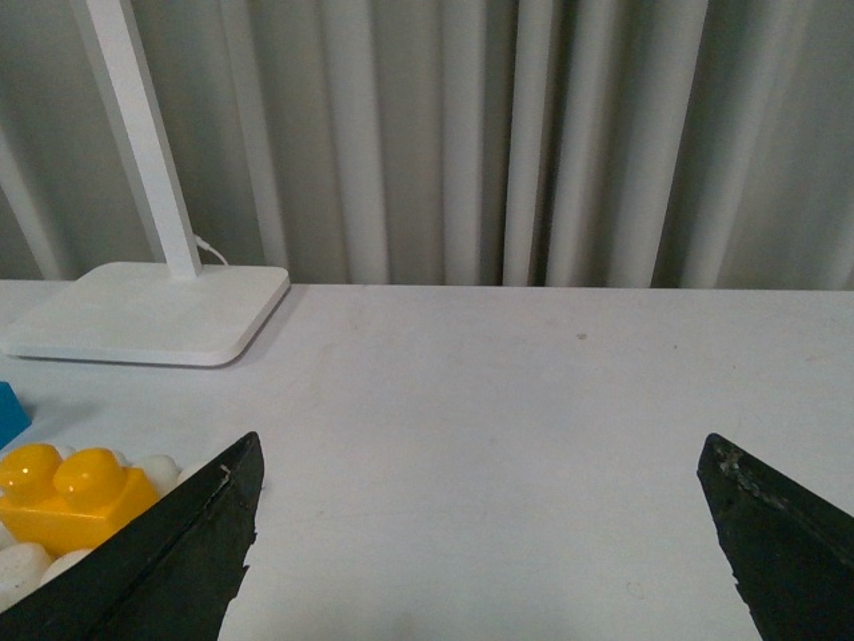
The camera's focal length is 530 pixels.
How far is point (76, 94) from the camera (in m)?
0.535
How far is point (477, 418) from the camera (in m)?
0.375
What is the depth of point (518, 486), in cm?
32.2
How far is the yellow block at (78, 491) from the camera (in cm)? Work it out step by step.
Real size ≈ 4.4 cm
Opposite edges: (78, 453), (78, 548)
Size in the image = 548 − 453 = 95 px
Depth = focal length × real size / size in the image = 530 × 4.4 / 95 = 24.5 cm
